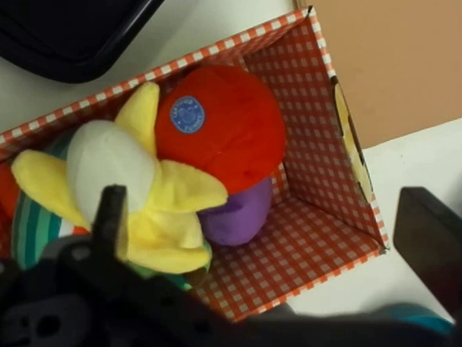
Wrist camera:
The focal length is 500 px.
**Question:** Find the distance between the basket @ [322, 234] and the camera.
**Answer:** about 37 cm

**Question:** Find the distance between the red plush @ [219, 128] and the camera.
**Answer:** about 28 cm

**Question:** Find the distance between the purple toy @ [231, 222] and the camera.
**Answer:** about 35 cm

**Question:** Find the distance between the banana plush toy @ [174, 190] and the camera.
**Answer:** about 27 cm

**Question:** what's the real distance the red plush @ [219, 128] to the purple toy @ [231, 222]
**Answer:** about 10 cm

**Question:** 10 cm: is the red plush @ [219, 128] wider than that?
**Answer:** no

